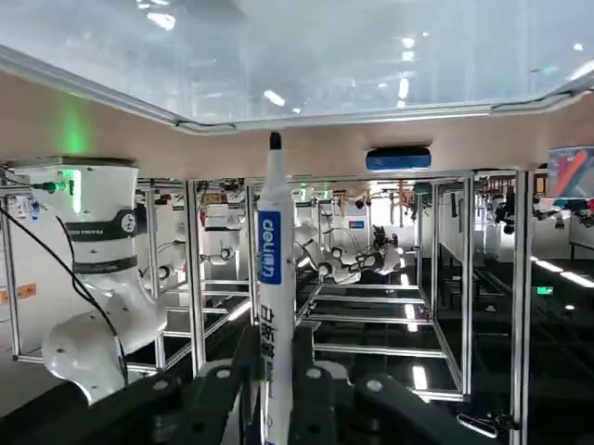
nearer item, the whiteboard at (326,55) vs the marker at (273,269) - The marker.
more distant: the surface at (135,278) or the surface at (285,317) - The surface at (135,278).
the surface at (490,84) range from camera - 23 cm.
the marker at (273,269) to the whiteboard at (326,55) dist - 11 cm.
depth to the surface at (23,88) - 22 cm.
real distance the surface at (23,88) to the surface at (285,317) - 23 cm.
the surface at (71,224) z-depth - 65 cm.
